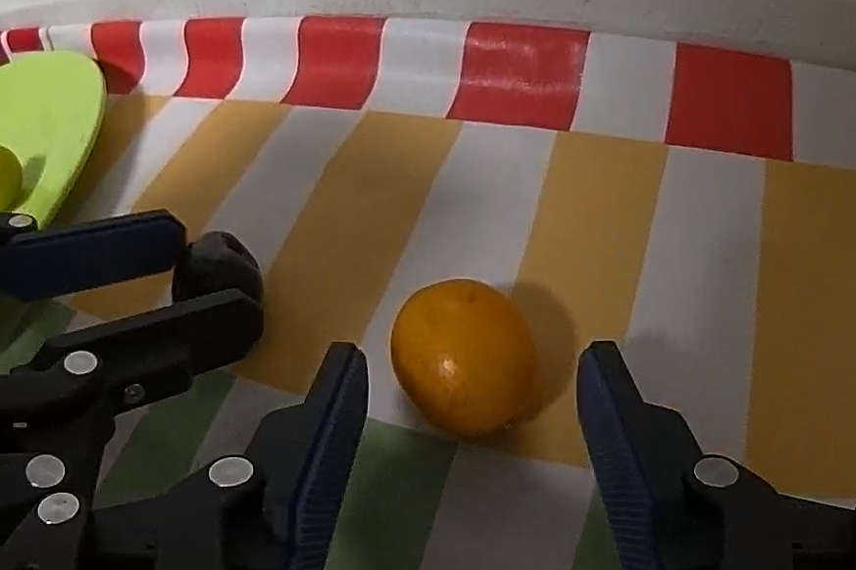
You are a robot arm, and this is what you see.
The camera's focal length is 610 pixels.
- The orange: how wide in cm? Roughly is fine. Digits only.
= 3
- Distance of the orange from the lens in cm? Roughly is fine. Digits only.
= 12
